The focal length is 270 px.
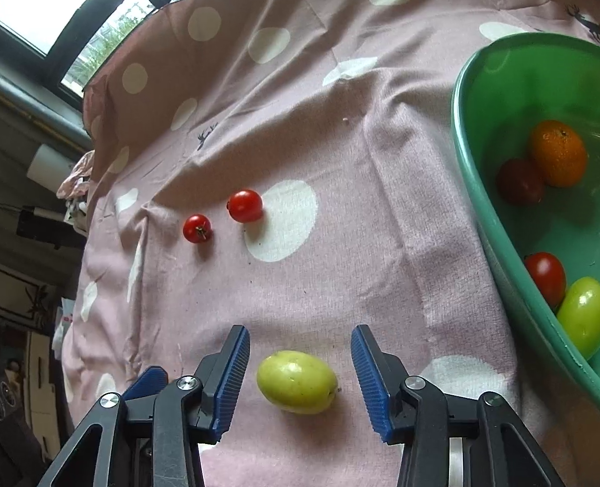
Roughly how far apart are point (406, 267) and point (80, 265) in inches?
87.47

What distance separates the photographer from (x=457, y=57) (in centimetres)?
18.5

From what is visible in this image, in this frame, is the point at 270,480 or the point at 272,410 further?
the point at 272,410

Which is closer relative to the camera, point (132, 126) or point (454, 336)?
point (454, 336)

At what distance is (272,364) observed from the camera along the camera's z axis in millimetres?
127

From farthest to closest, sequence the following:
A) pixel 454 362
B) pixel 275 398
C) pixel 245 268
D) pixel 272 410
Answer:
pixel 245 268
pixel 272 410
pixel 275 398
pixel 454 362

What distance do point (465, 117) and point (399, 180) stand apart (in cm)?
6.5

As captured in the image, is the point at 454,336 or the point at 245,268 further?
the point at 245,268

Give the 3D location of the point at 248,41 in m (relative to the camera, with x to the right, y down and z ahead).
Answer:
(-0.079, -0.313, 0.333)

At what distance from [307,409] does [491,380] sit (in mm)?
88

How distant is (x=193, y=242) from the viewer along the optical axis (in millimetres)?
240

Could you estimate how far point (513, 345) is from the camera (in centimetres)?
7.9

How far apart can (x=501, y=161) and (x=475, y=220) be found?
0.182 feet

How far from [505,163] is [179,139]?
41.8 centimetres

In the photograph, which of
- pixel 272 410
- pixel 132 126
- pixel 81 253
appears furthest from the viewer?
pixel 81 253

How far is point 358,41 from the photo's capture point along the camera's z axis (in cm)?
26.1

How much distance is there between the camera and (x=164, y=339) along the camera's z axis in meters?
0.225

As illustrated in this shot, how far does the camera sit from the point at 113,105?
0.441m

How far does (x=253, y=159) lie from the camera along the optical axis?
0.237m

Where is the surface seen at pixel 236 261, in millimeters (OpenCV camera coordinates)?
(-51, 15, 218)

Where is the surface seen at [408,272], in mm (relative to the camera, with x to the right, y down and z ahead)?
(55, 15, 132)

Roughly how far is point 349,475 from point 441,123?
0.707 feet

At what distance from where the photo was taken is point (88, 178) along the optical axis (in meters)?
0.557
